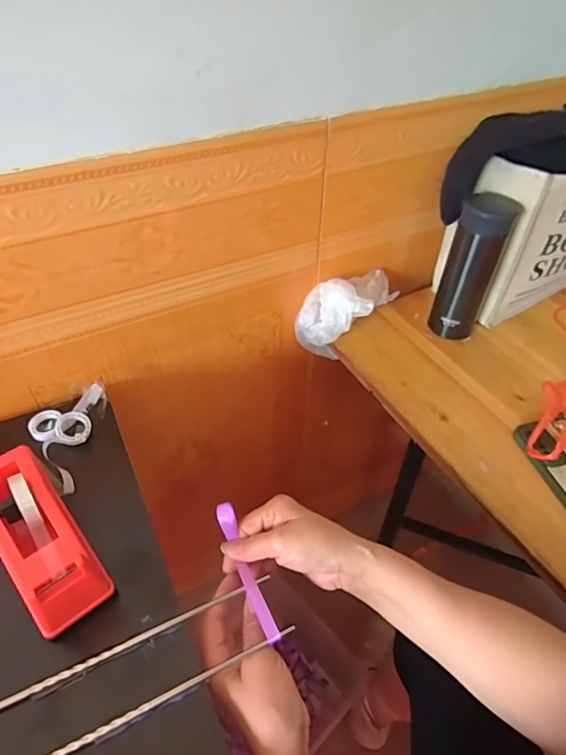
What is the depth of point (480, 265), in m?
0.610
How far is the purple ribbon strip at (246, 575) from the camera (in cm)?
42.2
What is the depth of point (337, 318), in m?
0.656
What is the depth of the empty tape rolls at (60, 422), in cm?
53.9
